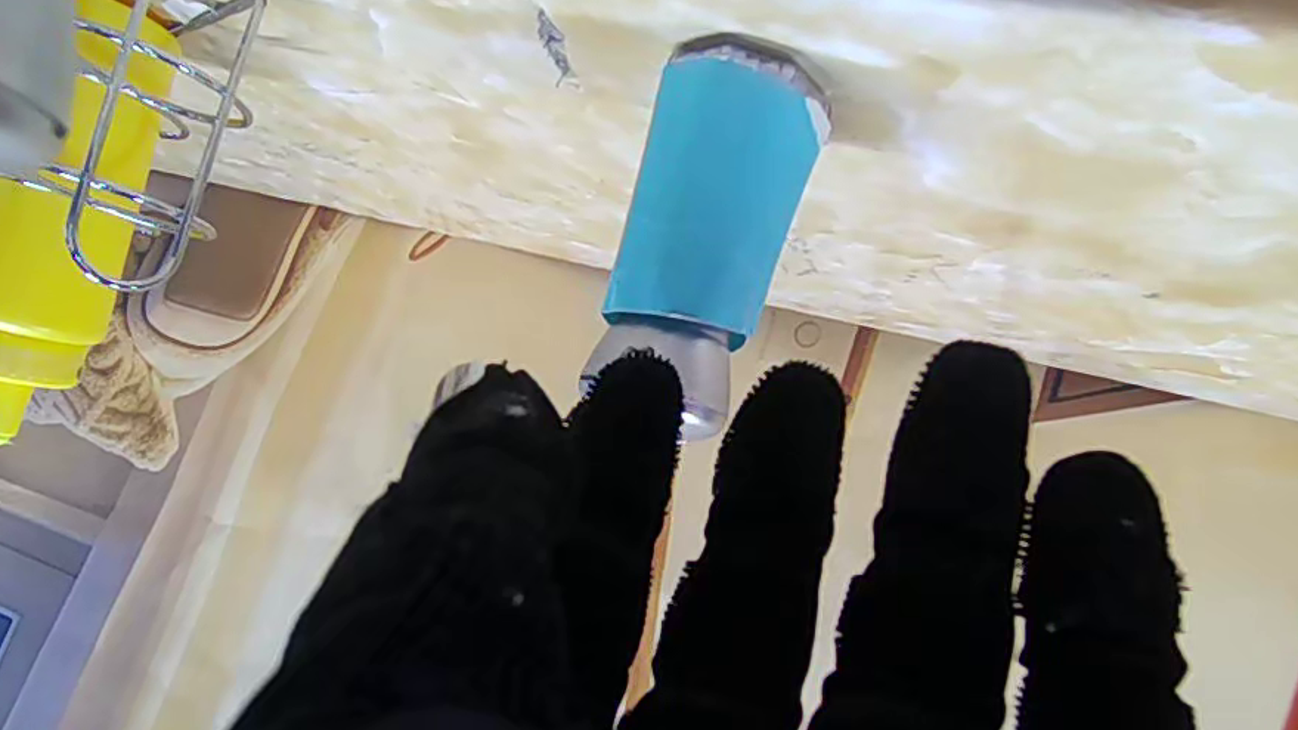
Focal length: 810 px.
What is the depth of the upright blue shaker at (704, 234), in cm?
19.4
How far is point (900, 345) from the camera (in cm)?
42.2
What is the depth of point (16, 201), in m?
0.27
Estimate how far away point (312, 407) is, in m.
0.51
